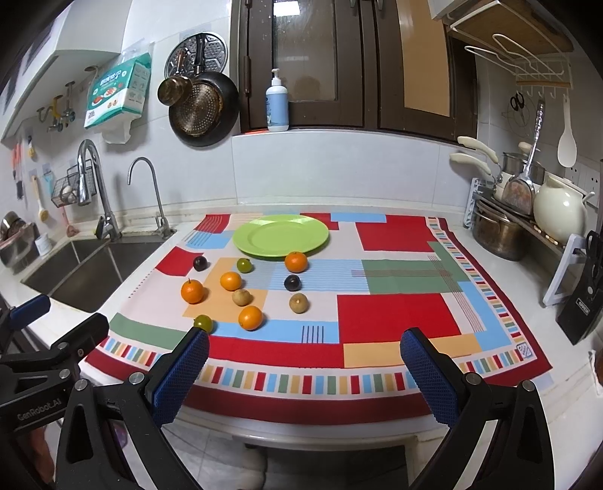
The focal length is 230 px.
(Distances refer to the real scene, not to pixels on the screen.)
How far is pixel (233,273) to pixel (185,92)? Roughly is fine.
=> 50 centimetres
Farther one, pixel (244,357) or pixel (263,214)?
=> pixel (263,214)
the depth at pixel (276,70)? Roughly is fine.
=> 45 centimetres
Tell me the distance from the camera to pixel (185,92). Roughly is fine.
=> 43 centimetres
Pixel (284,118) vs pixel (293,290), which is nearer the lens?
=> pixel (293,290)
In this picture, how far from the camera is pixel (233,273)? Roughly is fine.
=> 37 centimetres
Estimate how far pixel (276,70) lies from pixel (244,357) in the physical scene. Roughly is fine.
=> 64 centimetres
